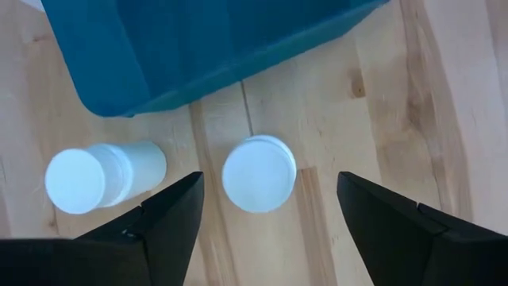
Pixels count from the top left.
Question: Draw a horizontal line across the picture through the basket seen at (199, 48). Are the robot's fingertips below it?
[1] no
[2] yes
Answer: 2

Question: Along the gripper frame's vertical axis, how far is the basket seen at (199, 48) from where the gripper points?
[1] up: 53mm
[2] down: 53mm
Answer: 1

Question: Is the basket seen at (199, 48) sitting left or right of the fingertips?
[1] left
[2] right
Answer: 1

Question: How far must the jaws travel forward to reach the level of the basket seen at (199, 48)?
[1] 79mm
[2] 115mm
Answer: 2

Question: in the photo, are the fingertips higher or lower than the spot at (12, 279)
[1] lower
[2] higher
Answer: 2

